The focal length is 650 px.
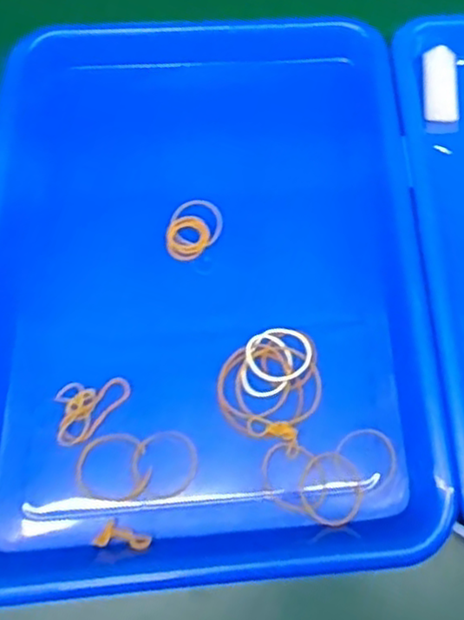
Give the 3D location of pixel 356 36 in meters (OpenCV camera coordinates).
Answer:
(0.082, -0.181, 0.404)

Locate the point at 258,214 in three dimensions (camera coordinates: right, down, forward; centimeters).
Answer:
(1.7, -6.0, 40.3)

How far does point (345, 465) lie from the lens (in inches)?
14.09

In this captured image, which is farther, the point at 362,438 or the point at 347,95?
the point at 347,95

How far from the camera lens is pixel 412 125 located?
0.40 metres

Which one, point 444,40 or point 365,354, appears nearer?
point 365,354

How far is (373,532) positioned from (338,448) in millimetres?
43

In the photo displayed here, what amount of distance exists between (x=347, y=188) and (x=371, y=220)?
0.086ft

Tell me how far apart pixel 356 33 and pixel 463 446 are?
0.26 meters

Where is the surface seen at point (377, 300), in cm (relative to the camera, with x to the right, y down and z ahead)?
(8.5, -0.6, 37.7)

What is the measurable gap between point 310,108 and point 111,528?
10.36 inches

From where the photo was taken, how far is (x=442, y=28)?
41.5 cm

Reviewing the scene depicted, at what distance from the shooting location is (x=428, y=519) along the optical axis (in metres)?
0.33

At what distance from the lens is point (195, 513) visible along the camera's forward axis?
1.210ft

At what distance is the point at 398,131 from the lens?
39.3 centimetres

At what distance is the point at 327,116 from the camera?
1.336 ft

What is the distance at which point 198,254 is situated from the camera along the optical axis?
1.314 feet

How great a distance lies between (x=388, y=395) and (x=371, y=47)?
0.731 feet

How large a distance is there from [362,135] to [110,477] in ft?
0.79

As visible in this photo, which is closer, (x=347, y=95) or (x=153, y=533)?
(x=153, y=533)

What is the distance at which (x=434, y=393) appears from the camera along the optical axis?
346mm
